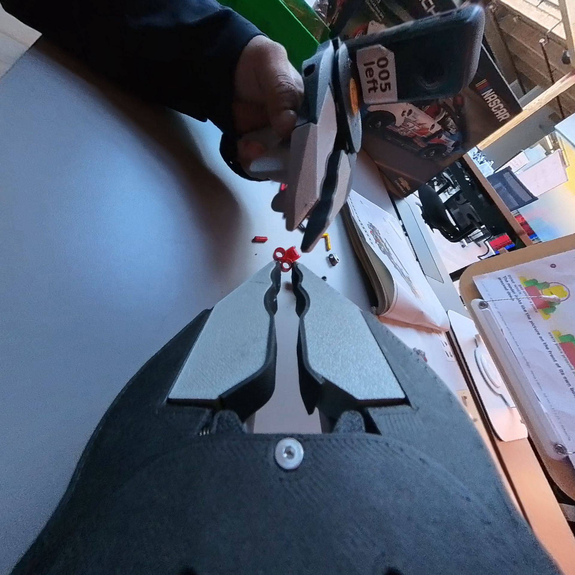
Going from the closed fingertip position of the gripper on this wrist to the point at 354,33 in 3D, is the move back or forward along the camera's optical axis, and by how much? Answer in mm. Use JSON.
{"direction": "forward", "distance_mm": 356}

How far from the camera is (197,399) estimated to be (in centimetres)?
6.4

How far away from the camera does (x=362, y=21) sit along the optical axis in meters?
0.49

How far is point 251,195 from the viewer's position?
10.70 inches

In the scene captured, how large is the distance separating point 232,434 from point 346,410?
3.0 cm

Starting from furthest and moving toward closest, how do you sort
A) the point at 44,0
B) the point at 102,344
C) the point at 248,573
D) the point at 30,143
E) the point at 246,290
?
the point at 44,0, the point at 30,143, the point at 102,344, the point at 246,290, the point at 248,573

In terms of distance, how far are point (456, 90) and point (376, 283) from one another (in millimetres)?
201

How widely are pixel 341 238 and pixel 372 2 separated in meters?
0.51

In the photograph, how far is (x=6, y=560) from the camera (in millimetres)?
89

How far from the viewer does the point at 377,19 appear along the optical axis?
1.591ft

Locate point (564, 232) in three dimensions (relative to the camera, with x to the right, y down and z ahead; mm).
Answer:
(5033, -992, 4381)

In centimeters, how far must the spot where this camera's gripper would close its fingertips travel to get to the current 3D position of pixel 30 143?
18.5

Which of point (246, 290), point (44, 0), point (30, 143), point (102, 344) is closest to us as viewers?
point (246, 290)

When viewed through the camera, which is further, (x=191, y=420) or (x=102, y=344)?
(x=102, y=344)

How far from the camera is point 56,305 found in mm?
130

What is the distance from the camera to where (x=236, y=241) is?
228 millimetres

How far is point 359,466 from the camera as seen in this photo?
4.8 centimetres

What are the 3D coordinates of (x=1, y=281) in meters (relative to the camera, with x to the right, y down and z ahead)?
(-0.143, -0.003, 0.121)

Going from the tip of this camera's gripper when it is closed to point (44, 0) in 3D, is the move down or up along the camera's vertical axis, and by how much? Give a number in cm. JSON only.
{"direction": "up", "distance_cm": 19.8}

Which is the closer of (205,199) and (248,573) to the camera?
(248,573)

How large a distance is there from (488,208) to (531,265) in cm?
160.1

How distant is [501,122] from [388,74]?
52.8 centimetres

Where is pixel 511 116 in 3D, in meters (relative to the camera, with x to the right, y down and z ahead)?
(0.462, -0.353, 0.499)

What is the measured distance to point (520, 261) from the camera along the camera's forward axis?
385 millimetres

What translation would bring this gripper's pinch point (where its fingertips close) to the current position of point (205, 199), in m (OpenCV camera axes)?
(-0.077, -0.070, 0.076)

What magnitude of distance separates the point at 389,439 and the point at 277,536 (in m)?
0.03

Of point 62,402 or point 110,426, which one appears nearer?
point 110,426
